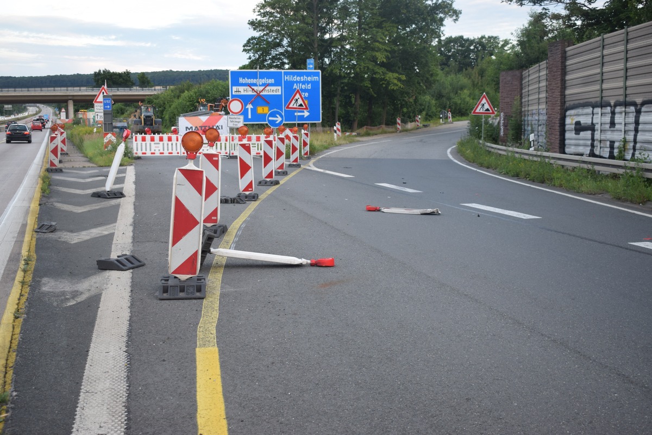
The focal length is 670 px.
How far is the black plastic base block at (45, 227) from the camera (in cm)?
924.2
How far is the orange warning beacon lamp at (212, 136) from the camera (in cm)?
776.6
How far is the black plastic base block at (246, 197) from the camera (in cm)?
1278.1
